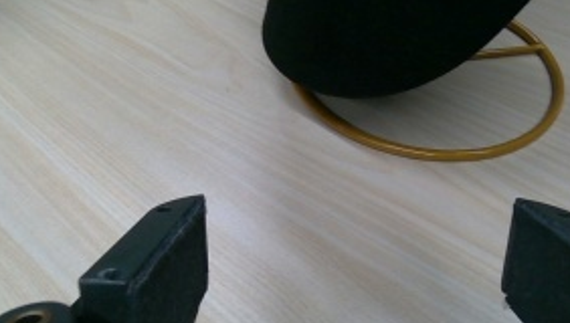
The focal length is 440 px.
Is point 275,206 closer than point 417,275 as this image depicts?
No

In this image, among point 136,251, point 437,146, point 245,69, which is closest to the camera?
point 136,251

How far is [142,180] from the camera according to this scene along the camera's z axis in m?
0.204

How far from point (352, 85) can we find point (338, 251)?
0.067 metres

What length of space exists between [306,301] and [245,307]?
2.3 cm

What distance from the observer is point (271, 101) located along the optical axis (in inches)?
9.43

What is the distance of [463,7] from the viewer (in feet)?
0.463

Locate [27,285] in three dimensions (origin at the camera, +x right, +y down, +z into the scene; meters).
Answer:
(-0.097, 0.047, 0.169)

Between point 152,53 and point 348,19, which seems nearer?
point 348,19

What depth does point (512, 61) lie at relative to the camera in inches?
10.30

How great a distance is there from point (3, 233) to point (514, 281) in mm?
192

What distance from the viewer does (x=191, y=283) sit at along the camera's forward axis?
80 mm

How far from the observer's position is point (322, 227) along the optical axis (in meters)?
0.185

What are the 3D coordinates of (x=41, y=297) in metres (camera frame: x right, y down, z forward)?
(-0.090, 0.051, 0.166)

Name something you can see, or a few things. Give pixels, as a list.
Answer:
- thin gold wire stand (480, 138)

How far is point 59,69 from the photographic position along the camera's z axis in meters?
0.262

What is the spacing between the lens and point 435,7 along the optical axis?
146mm

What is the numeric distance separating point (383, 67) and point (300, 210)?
6.9 cm
